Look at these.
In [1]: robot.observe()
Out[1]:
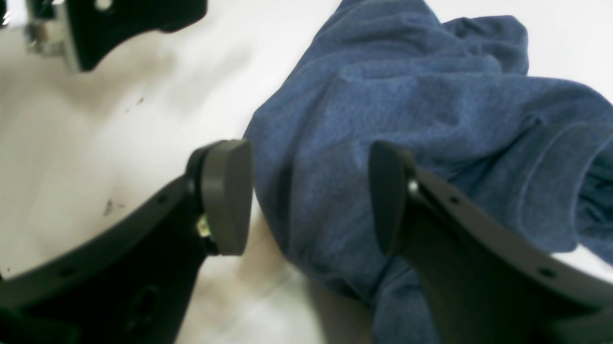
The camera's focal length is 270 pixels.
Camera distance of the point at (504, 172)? roughly 17.9 cm
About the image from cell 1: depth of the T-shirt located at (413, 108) roughly 19.3 cm
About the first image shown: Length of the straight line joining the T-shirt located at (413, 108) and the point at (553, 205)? roughly 10.0 cm
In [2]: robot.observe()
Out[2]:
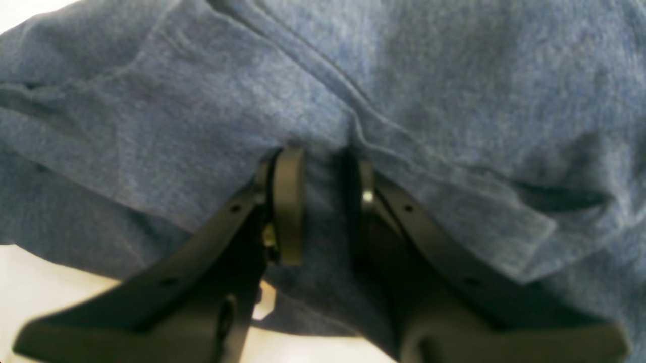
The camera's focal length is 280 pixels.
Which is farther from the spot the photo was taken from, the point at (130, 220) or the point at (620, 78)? the point at (130, 220)
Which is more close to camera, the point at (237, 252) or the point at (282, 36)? the point at (237, 252)
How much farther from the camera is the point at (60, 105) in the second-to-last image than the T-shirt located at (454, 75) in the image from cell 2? 20.7 cm
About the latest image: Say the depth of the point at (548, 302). roughly 5.1 cm
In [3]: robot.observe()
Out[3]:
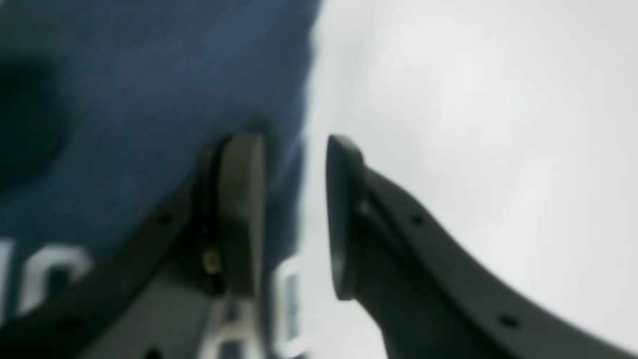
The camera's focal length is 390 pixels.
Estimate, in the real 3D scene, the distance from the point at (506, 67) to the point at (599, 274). roughly 12.6 cm
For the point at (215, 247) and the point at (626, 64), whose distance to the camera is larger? the point at (626, 64)
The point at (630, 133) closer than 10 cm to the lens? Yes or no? no
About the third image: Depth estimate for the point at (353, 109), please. roughly 21.6 cm
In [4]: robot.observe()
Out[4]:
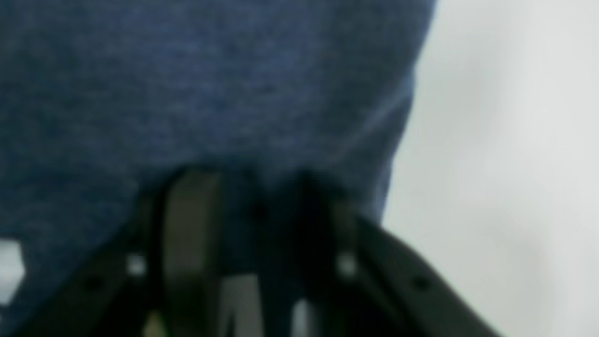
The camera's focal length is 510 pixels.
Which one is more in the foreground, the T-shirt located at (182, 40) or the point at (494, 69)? the T-shirt located at (182, 40)
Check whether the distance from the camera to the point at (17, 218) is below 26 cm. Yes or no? yes
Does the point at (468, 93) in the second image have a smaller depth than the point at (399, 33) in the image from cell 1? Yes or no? yes
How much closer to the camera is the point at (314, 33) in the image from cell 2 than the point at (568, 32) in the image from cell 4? 3.3 cm
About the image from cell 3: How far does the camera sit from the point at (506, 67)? roughly 23.8 cm
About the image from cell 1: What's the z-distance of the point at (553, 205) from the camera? roughly 15.4 cm
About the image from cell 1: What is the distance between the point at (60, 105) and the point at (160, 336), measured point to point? roughly 36.0 cm
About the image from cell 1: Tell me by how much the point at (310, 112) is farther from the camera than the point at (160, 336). roughly 14.8 cm
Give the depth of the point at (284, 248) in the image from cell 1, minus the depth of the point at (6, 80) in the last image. 8.3 cm
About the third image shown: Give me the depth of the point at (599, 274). roughly 22.0 cm
